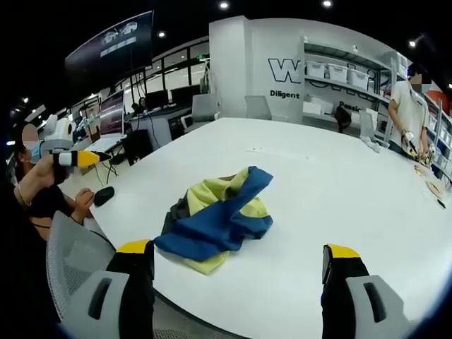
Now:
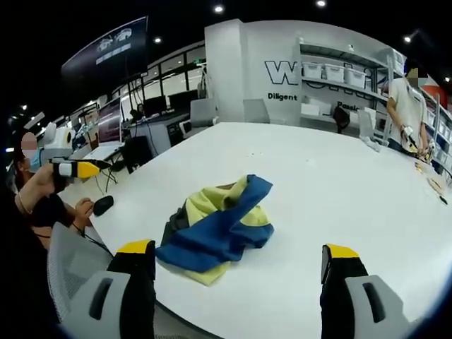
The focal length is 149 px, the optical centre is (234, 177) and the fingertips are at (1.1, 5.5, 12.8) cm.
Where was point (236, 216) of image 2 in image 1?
[237, 206]
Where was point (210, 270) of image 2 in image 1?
[209, 259]
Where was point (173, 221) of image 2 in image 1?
[174, 211]
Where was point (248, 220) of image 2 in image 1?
[248, 211]
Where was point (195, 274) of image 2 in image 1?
[194, 263]
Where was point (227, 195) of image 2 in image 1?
[228, 186]
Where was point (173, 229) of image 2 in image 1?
[173, 218]
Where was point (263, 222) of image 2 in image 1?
[262, 214]
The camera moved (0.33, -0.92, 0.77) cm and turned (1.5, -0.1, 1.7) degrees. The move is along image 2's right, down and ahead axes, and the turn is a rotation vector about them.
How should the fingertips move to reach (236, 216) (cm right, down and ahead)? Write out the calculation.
Same point in image 1: (237, 206)
Lens distortion: small
With the camera's turn undone = (237, 206) rotated by (-1.5, 0.1, -1.7) degrees = (238, 210)
Shift in y = 210 - 216 = -6 px, too small to triangulate
Estimated depth ≈ 21.9 cm
Right of the camera ≈ 0.4 cm
Down from the camera ≈ 5.9 cm
Offset = (right, down, depth) - fingertips = (0.4, 5.9, 21.9) - (1.1, 5.5, 12.8) = (-0.7, 0.4, 9.1) cm
Between the fingers? no
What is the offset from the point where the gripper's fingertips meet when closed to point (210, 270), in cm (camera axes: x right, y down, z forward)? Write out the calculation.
Same point in image 1: (209, 259)
Lens distortion: too large to triangulate
Estimated depth ≈ 21.8 cm
Right of the camera ≈ -4.0 cm
Down from the camera ≈ 16.0 cm
Offset = (right, down, depth) - fingertips = (-4.0, 16.0, 21.8) - (1.1, 5.5, 12.8) = (-5.1, 10.5, 9.0) cm
Between the fingers? no
